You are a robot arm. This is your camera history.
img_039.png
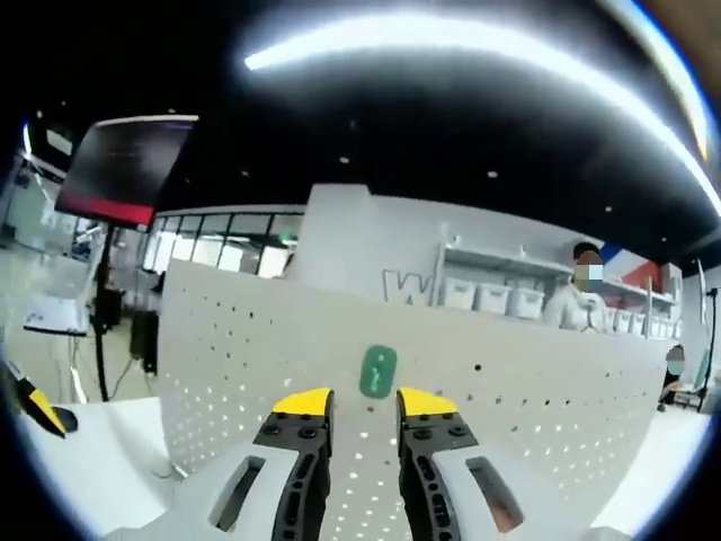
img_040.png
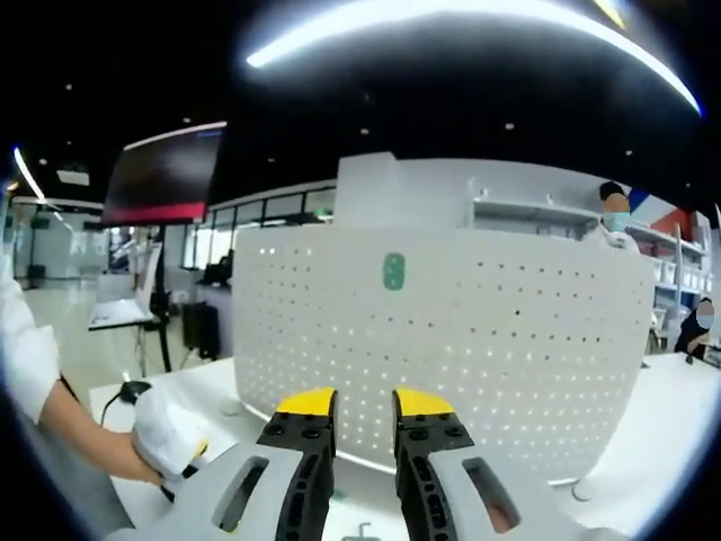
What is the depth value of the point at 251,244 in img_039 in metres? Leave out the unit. 3.877
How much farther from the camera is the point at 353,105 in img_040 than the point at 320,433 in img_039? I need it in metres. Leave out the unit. 1.971
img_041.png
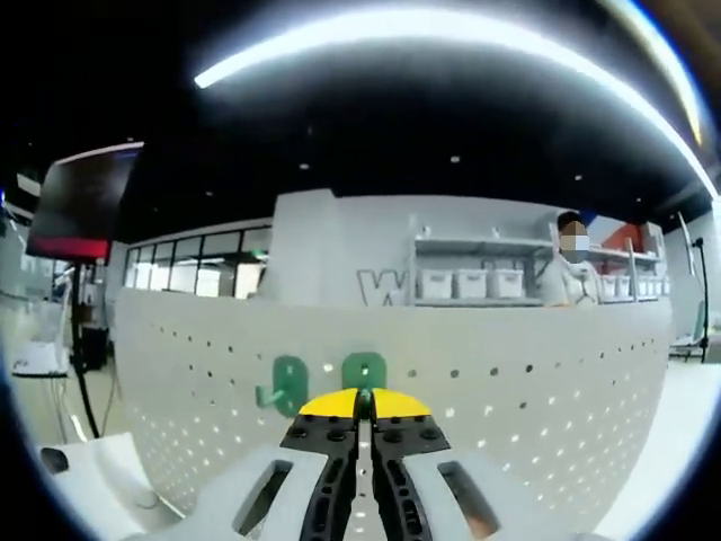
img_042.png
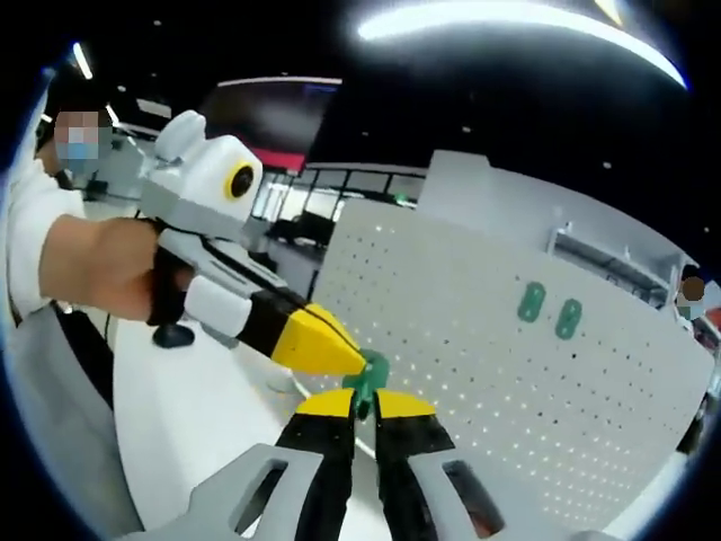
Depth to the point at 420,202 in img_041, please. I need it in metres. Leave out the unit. 2.829
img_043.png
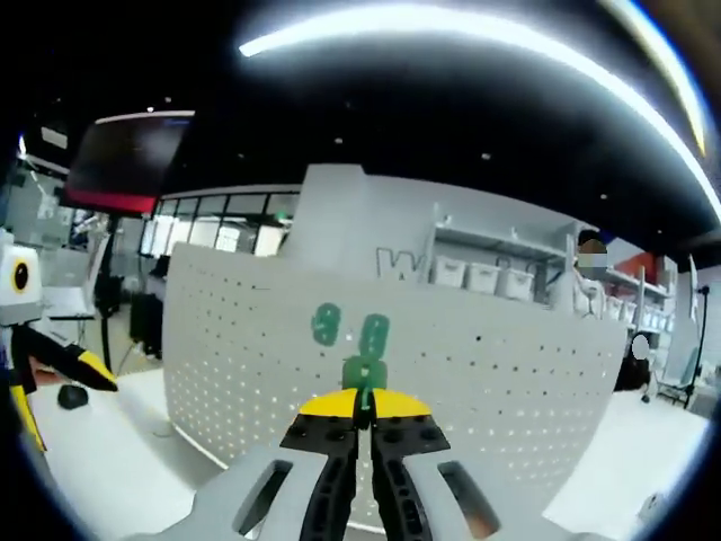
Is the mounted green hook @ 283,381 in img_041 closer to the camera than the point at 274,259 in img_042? yep
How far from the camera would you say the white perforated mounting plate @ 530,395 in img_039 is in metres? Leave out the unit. 0.146
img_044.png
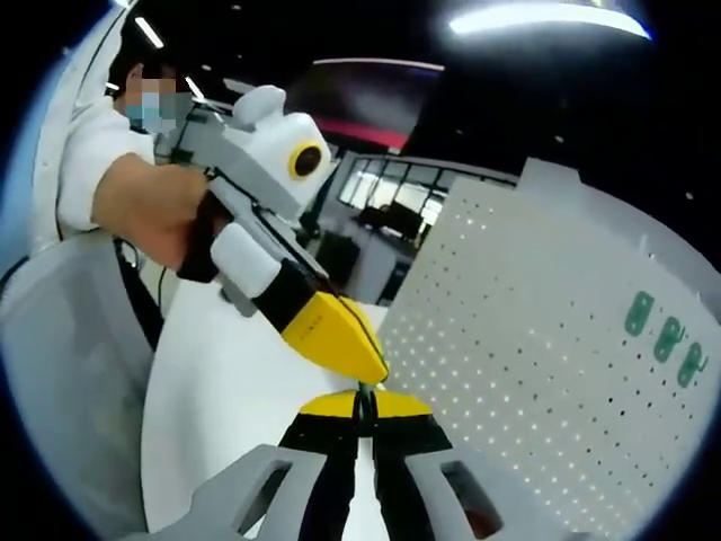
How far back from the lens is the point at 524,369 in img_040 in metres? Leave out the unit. 0.225
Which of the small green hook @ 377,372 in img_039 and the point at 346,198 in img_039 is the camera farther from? point at 346,198 in img_039
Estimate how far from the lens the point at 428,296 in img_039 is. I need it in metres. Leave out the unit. 2.597
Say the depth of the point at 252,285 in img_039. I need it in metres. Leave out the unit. 0.216
